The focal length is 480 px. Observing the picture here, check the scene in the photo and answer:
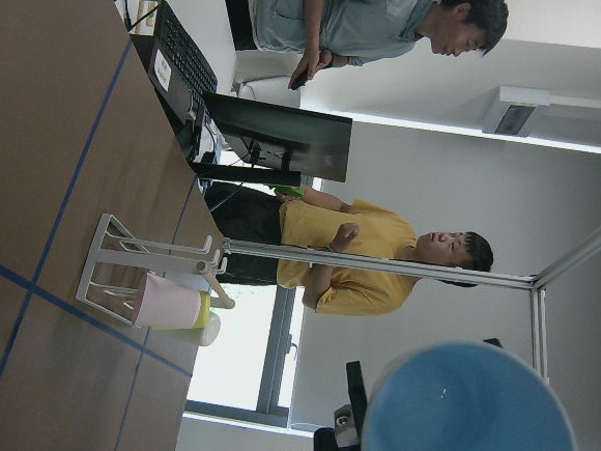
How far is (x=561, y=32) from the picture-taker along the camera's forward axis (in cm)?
219.5

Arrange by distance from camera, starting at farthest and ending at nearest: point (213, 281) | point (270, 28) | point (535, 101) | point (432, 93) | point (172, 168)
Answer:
point (432, 93)
point (535, 101)
point (270, 28)
point (172, 168)
point (213, 281)

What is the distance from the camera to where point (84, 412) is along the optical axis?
0.733m

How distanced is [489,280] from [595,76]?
1548 mm

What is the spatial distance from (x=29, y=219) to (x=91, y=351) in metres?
0.272

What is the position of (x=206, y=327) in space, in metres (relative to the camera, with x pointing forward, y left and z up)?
(0.780, 0.153, -0.166)

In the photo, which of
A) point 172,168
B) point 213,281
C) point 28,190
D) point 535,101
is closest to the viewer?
point 28,190

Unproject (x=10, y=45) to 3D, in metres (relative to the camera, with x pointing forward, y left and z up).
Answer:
(0.490, 0.296, 0.185)

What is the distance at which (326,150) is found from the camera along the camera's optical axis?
116.9cm

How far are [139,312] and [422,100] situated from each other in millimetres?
2317

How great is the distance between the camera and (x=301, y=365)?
251.7 cm

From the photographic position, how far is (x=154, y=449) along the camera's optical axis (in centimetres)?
106.7

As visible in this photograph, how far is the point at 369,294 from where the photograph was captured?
1730mm

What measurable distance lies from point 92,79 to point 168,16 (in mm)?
505

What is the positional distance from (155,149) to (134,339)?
355 mm

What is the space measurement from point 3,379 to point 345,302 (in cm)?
129.2

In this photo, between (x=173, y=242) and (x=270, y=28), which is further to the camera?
(x=270, y=28)

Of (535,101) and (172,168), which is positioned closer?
(172,168)

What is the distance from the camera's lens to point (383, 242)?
1784 mm

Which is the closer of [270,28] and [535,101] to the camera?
[270,28]

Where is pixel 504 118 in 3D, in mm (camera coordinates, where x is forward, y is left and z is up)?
(2556, -1066, 559)

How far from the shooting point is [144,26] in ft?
3.278

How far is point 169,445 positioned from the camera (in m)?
1.175
